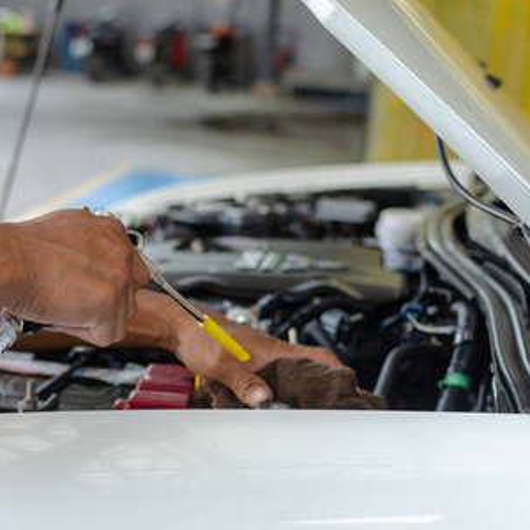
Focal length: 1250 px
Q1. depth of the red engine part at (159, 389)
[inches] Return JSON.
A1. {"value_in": 53.7}

